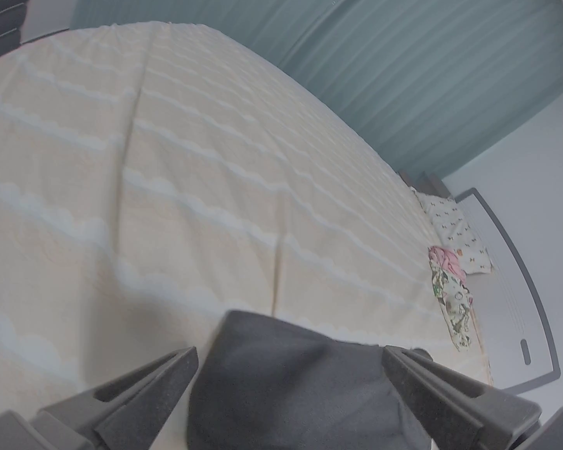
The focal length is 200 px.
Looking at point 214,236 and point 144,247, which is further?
point 214,236

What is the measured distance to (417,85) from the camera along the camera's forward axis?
107.3cm

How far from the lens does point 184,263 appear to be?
130mm

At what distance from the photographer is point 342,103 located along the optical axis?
4.114 ft

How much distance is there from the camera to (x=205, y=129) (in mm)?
235

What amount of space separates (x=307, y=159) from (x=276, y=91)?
345 millimetres

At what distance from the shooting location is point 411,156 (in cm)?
148.9

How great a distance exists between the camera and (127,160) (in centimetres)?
14.4

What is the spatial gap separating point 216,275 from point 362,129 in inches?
62.07

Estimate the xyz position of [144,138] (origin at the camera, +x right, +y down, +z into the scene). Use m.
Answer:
(-0.132, -0.088, 0.169)

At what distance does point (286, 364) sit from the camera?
0.360 feet

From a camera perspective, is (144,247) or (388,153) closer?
(144,247)

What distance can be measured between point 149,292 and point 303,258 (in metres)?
0.145

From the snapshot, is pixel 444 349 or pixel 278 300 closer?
pixel 278 300

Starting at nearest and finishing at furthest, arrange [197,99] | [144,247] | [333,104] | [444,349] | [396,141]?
[144,247], [197,99], [444,349], [333,104], [396,141]

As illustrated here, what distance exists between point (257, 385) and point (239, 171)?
20.5cm

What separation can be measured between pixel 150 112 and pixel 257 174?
147 millimetres

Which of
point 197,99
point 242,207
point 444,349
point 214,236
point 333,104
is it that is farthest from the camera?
point 333,104

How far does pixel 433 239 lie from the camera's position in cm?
90.2

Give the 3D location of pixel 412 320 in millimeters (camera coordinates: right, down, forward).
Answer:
(238, 167, 296)

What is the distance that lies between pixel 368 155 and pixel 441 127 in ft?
3.305

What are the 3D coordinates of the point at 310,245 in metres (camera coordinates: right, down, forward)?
(0.033, 0.023, 0.227)

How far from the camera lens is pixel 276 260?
18.4 cm
